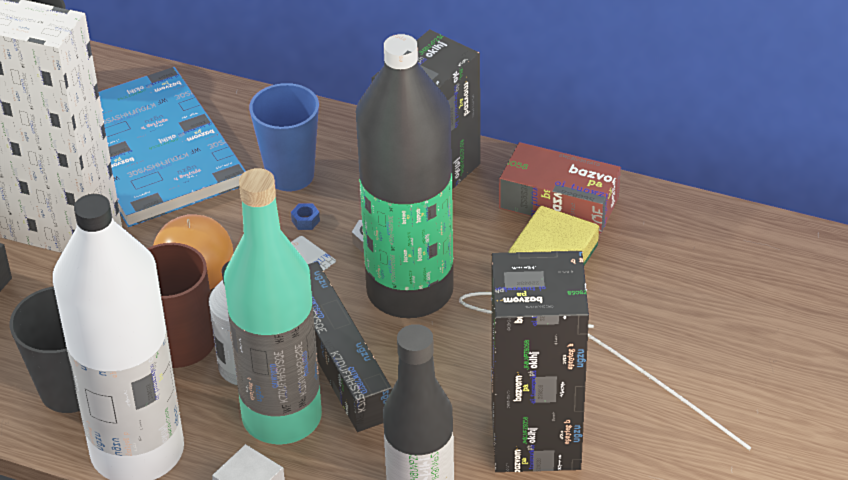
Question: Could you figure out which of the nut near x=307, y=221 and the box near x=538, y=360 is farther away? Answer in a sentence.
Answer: Of the pair the nut near x=307, y=221 and the box near x=538, y=360, the one farther out is the nut.

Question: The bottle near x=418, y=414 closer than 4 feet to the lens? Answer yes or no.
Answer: No.

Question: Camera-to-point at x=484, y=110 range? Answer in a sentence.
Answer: Relative to the camera, the point at x=484, y=110 sits at a depth of 8.1 feet.

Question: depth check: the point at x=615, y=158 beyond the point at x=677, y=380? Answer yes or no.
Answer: Yes.

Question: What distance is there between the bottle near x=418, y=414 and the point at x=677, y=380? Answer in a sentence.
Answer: The direct distance between the bottle near x=418, y=414 and the point at x=677, y=380 works out to 1.1 feet.

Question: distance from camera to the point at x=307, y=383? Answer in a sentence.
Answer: Seen from the camera, the point at x=307, y=383 lies at a depth of 6.2 feet.

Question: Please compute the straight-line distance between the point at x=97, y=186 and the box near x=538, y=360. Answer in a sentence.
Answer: The straight-line distance between the point at x=97, y=186 and the box near x=538, y=360 is 1.7 feet.

